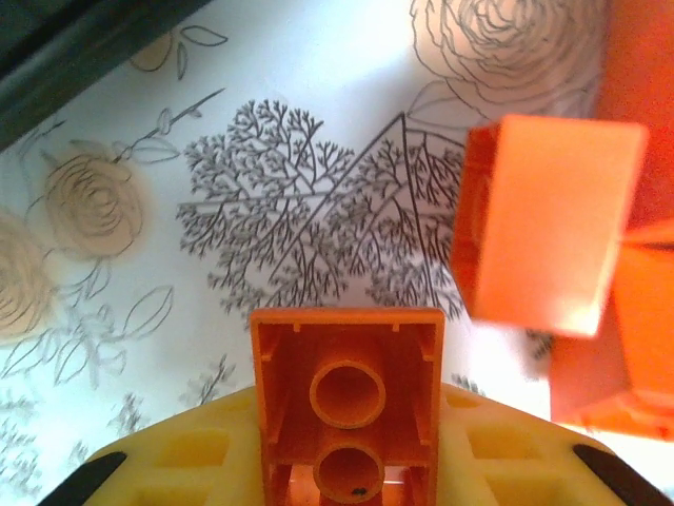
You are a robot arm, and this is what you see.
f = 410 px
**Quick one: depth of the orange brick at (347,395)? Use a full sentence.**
Seen from the camera, the orange brick at (347,395) lies at a depth of 7 cm.

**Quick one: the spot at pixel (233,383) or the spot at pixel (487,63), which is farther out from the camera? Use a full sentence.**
Between the spot at pixel (487,63) and the spot at pixel (233,383), the greater distance from the camera belongs to the spot at pixel (233,383).

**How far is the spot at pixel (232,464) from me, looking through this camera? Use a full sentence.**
From the viewpoint of this photo, the spot at pixel (232,464) is 6 cm away.

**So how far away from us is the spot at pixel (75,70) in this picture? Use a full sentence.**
The range from the camera to the spot at pixel (75,70) is 7 cm.

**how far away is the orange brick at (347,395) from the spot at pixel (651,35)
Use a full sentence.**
As the crow flies, the spot at pixel (651,35) to the orange brick at (347,395) is 8 cm.

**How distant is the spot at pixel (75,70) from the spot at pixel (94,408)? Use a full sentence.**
Measured in 3D, the distance from the spot at pixel (94,408) to the spot at pixel (75,70) is 10 cm.

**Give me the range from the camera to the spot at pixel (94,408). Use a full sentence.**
Measured from the camera, the spot at pixel (94,408) is 12 cm away.

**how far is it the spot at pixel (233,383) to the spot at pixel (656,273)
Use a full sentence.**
A straight line from the spot at pixel (233,383) to the spot at pixel (656,273) would be 10 cm long.

